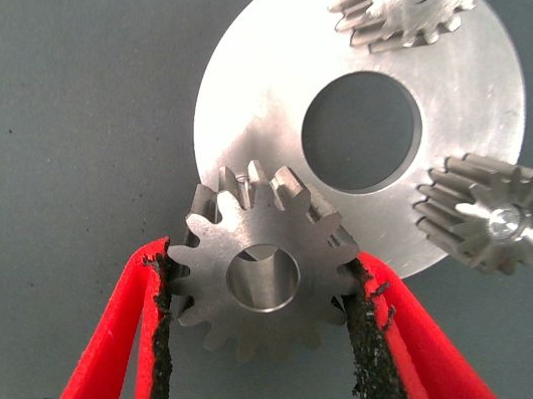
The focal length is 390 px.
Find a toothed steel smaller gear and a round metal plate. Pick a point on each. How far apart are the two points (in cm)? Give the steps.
Toothed steel smaller gear: pixel (478, 208), depth ~ 14.3 cm
Round metal plate: pixel (282, 51), depth ~ 15.6 cm
Offset in the image plane ~ 9.3 cm
Depth offset = 15.6 - 14.3 = 1.3 cm
Total distance = sqrt(offset in the image plane**2 + depth offset**2) = sqrt(9.3**2 + 1.3**2) = 9.4 cm
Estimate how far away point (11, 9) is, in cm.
15.5
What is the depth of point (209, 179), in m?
0.164
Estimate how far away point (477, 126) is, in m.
0.165
